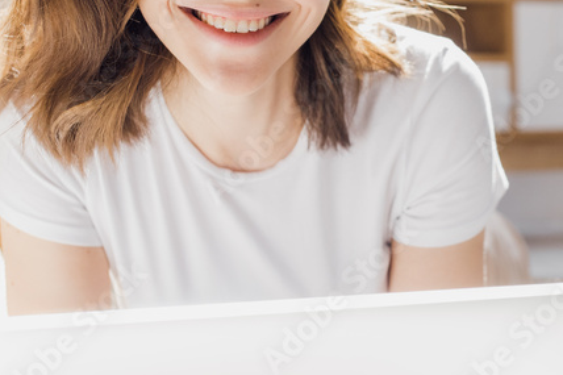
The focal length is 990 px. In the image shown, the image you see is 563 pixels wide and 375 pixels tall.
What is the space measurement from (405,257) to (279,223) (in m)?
0.13

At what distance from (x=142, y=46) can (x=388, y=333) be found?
59 cm

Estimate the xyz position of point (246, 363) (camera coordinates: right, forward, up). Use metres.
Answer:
(-0.01, 0.44, -0.08)

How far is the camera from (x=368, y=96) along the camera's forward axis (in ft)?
3.07

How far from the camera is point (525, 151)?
9.40 feet

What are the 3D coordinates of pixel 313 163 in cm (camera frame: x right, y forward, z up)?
(3, 93, 2)

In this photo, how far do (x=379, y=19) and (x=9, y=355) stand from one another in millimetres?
651

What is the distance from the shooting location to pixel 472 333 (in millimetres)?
442

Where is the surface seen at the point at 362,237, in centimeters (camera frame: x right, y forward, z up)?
(8, 96, -5)

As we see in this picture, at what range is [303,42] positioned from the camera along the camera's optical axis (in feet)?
2.95

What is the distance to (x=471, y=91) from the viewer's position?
36.7 inches

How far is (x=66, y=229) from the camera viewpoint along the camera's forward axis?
0.94 metres

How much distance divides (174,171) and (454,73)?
0.28 m

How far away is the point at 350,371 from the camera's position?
45cm

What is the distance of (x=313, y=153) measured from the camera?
926 mm

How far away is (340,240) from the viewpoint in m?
0.95

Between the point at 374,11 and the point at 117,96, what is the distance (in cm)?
28

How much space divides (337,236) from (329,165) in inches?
2.8
